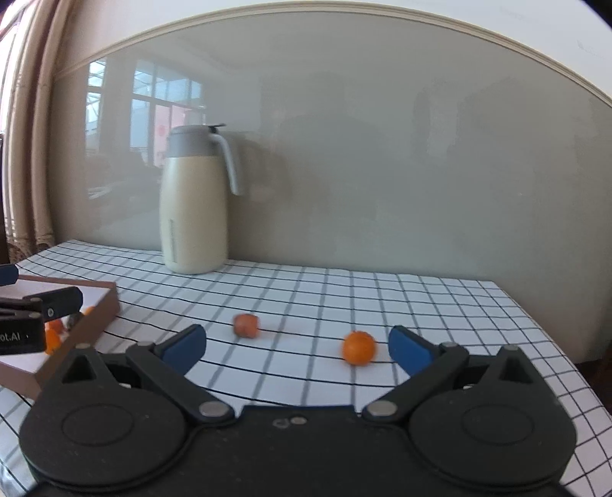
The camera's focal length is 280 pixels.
Question: Find the depth of the spot at pixel (101, 172). Answer in a sentence.
Answer: I'd say 59.3 cm.

Question: Find the depth of the spot at pixel (419, 49). Answer in a sentence.
Answer: I'd say 41.3 cm.

Question: Find the depth of the spot at pixel (196, 189). Answer in a sentence.
Answer: I'd say 46.2 cm.

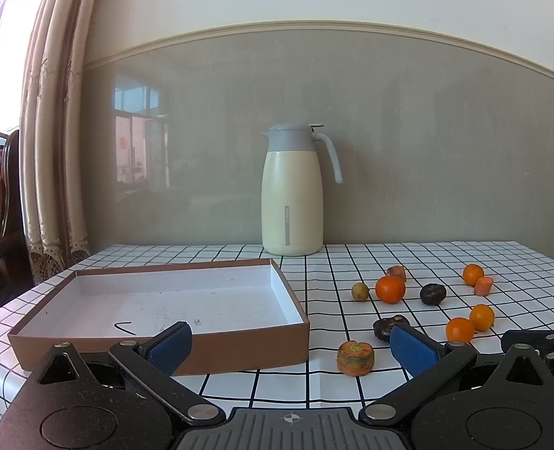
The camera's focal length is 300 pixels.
Question: Find the depth of the spot at pixel (246, 127). Answer in a sentence.
Answer: I'd say 70.3 cm.

Question: Find the depth of the spot at pixel (284, 377). Answer in a sentence.
Answer: I'd say 25.5 cm.

Question: Find the depth of the spot at pixel (235, 393). Answer in a sentence.
Answer: I'd say 23.4 cm.

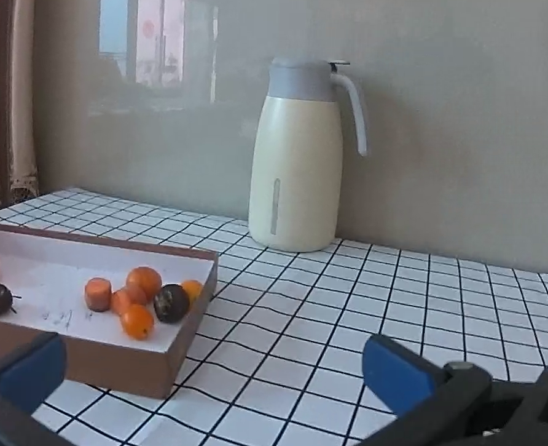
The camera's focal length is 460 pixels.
Question: Find the depth of the spot at pixel (414, 175). Answer in a sentence.
Answer: I'd say 69.0 cm.

Question: Find the depth of the spot at pixel (160, 395). Answer in a sentence.
Answer: I'd say 33.7 cm.

Question: Find the depth of the spot at pixel (110, 327). Answer in a sentence.
Answer: I'd say 42.3 cm.

